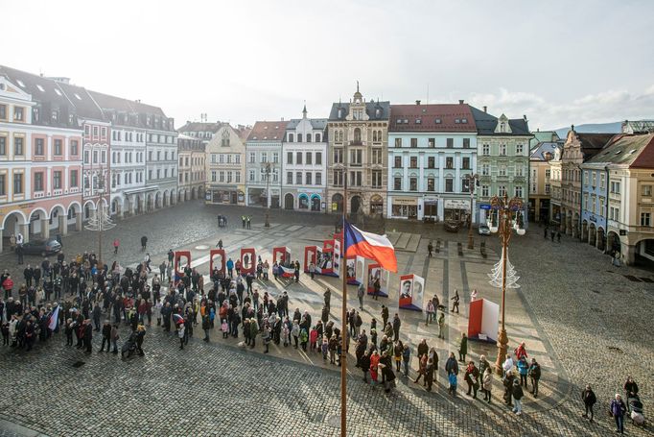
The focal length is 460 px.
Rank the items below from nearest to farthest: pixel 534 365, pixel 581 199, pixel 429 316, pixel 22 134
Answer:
pixel 534 365 < pixel 429 316 < pixel 22 134 < pixel 581 199

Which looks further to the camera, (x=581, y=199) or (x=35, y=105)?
(x=581, y=199)

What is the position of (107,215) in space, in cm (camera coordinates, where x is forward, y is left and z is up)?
(5116, 2441, 32)

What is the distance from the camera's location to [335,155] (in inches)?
2552

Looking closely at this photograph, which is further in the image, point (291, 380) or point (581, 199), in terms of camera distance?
point (581, 199)

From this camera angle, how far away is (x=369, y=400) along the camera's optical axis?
15.7 metres

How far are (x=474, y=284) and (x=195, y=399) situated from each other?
20.9 meters

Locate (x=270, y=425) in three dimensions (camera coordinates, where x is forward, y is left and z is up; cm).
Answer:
(1407, 172, -635)

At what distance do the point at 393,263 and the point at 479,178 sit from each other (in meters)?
47.3

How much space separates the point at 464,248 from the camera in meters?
43.6

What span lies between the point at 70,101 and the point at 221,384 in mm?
43114

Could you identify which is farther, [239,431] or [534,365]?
[534,365]

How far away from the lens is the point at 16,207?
37.9 meters

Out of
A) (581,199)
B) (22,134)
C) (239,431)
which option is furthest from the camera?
(581,199)

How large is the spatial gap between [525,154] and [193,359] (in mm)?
50947

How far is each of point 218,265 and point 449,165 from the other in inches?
1444

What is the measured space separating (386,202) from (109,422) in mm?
51482

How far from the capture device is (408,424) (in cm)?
1430

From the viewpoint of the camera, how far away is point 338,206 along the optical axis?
6656 centimetres

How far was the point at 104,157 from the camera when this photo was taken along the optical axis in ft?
171

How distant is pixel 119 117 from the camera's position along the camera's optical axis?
5653 centimetres

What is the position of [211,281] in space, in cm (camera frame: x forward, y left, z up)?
(2978, 749, -410)

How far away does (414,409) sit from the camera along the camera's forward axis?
15148mm
